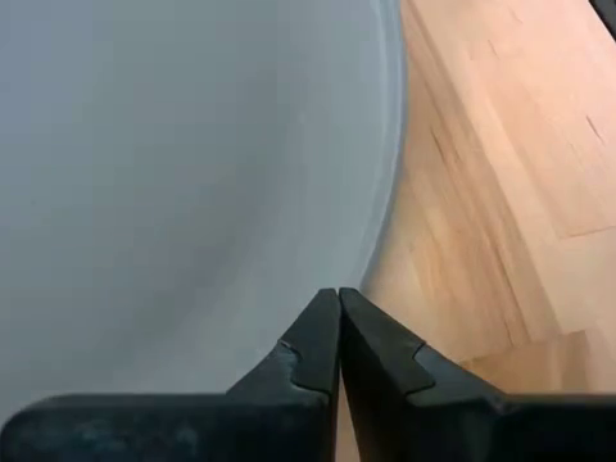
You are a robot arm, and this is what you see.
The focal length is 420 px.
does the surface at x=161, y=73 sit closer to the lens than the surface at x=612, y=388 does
no
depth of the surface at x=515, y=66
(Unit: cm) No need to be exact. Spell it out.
fourteen centimetres
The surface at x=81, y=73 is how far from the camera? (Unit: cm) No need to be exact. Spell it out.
fifteen centimetres
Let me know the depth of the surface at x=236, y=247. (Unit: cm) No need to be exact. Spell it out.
thirteen centimetres
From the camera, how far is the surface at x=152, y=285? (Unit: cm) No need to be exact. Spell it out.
thirteen centimetres
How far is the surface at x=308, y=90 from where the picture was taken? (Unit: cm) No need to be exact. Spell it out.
fourteen centimetres
